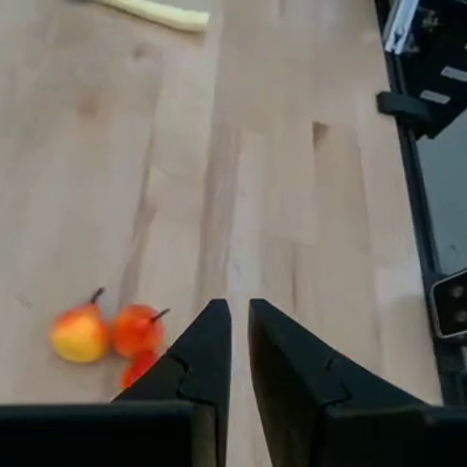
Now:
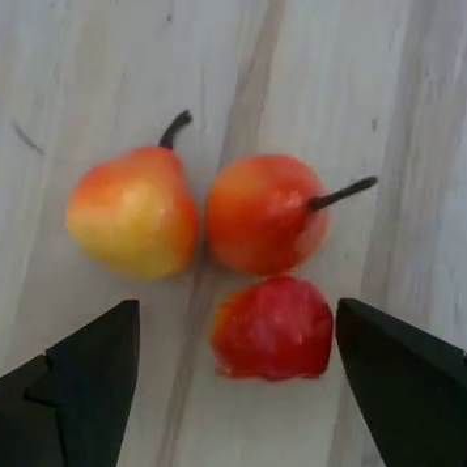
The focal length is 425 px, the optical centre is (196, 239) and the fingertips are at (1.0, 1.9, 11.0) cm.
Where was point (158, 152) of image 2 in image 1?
[90, 305]
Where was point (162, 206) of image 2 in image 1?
[93, 326]
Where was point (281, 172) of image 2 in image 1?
[142, 310]
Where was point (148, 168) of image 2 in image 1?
[86, 311]
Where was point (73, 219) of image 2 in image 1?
[53, 335]
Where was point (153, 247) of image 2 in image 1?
[89, 343]
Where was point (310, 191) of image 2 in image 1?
[152, 316]
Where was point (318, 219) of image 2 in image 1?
[155, 326]
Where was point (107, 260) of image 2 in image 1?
[68, 353]
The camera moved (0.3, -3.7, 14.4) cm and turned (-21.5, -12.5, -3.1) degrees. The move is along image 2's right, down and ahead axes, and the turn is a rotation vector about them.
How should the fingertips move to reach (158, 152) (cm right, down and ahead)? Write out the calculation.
Same point in image 1: (90, 305)
Lens distortion: small
With the camera's turn undone = (90, 305) rotated by (21.5, 12.5, 3.1) degrees = (186, 140)
Shift in x = 186 - 158 = 28 px
Pixels from centre = 186 - 196 = -10 px
Depth = (focal length × move right - pixels from centre × move ahead) / shift = (425 × 0.3 - (-10) × 14.4) / 28 = (127.5 - (-144)) / 28 = 271.5 / 28 = 9.7 cm
Right of the camera = (x - centre x) × depth / focal length = (158 - 196) × 9.7 / 425 = -0.9 cm
Down from the camera = (y - centre y) × depth / focal length = (152 - 239) × 9.7 / 425 = -2.0 cm
Offset = (right, down, depth) - fingertips = (-0.9, -2.0, 9.7) - (1.0, 1.9, 11.0) = (-1.9, -3.9, -1.3) cm
Between the fingers? no
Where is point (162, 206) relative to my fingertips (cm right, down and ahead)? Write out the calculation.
Same point in image 1: (93, 326)
Lens distortion: small
With the camera's turn undone = (93, 326) rotated by (21.5, 12.5, 3.1) degrees = (189, 161)
Shift in y = 161 - 206 = -45 px
Pixels from centre = 161 - 239 = -78 px
Depth = (focal length × move down - pixels from centre × move ahead) / shift = (425 × (-3.7) - (-78) × 14.4) / (-45) = (-1572.5 - (-1123.2)) / (-45) = -449.3 / (-45) = 10.0 cm
Right of the camera = (x - centre x) × depth / focal length = (162 - 196) × 10.0 / 425 = -0.8 cm
Down from the camera = (y - centre y) × depth / focal length = (206 - 239) × 10.0 / 425 = -0.8 cm
Offset = (right, down, depth) - fingertips = (-0.8, -0.8, 10.0) - (1.0, 1.9, 11.0) = (-1.8, -2.7, -1.0) cm
Between the fingers? no
